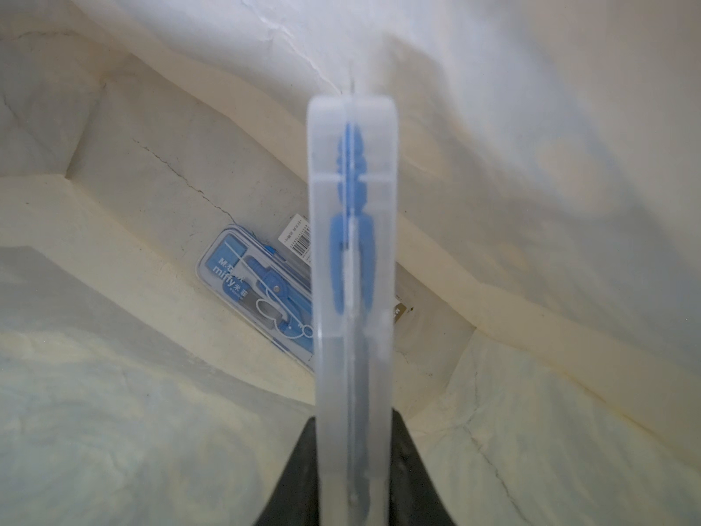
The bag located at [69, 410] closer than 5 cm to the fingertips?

No

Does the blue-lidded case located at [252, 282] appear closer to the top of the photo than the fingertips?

Yes

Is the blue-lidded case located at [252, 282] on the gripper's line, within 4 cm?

No

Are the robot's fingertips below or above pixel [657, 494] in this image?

Above

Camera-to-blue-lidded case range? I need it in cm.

~22.7 cm

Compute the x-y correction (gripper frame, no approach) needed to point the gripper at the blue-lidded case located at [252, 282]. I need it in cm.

Left: 7.9 cm, down: 2.8 cm

